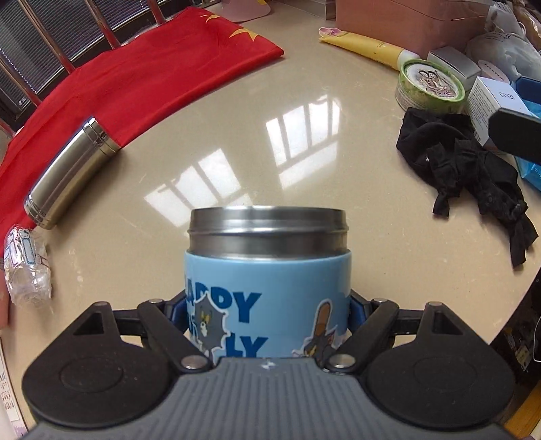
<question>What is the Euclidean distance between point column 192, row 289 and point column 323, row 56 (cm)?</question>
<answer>33.3 centimetres.</answer>
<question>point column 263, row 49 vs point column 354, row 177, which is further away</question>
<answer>Point column 263, row 49.</answer>
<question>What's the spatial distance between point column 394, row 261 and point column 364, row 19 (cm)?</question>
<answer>33.0 centimetres.</answer>
